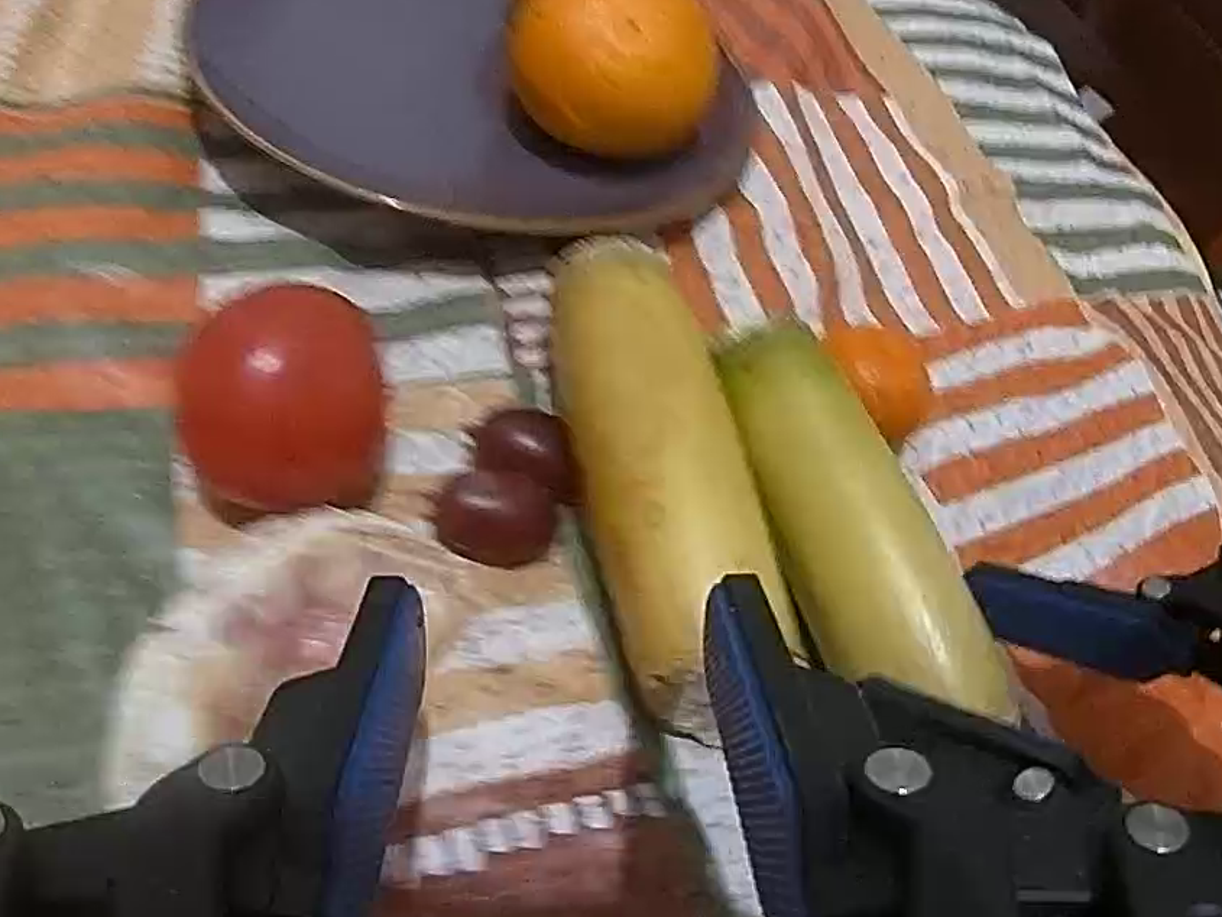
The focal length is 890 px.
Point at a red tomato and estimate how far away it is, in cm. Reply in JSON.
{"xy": [281, 379], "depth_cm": 16.6}
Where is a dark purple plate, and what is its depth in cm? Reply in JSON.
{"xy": [346, 41], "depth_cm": 27.5}
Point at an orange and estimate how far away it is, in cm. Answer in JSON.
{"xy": [611, 54], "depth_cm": 23.9}
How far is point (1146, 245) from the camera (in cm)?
33.9
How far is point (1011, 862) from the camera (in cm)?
6.1
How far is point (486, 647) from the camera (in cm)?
17.6
